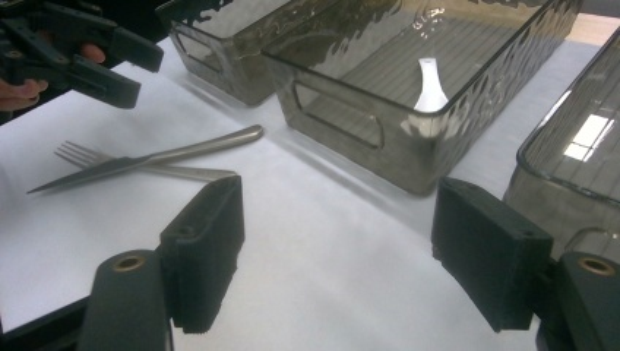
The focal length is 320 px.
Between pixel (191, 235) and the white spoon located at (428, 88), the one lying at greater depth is the white spoon located at (428, 88).
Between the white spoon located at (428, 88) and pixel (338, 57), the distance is 3.7 in.
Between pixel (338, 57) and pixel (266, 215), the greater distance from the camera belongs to pixel (338, 57).
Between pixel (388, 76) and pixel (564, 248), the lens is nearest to pixel (564, 248).
